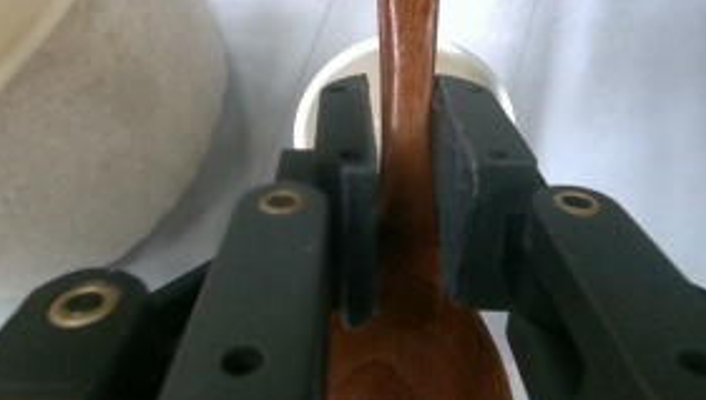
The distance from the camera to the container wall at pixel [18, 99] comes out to 121 millimetres.
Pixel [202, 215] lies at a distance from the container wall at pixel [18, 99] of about 115 millimetres.
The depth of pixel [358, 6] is 253 millimetres.
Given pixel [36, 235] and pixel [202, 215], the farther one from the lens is pixel [202, 215].
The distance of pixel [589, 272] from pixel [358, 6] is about 214 millimetres.
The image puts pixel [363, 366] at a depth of 100 millimetres.
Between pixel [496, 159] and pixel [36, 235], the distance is 137 millimetres.
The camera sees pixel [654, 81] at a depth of 224 millimetres.
